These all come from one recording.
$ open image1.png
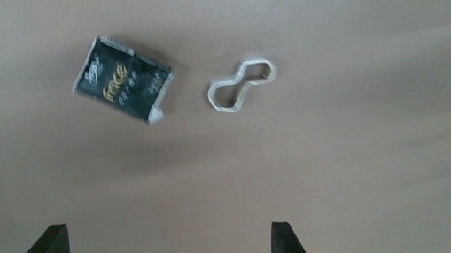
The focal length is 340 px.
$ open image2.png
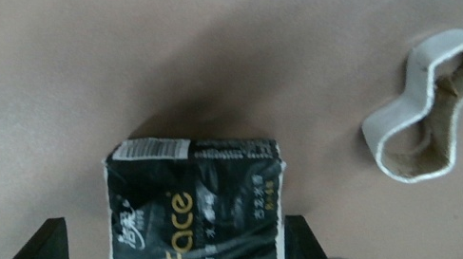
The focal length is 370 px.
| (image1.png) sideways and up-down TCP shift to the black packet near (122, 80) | 5 centimetres left; 6 centimetres up |
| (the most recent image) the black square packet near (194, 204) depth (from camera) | 15 centimetres |
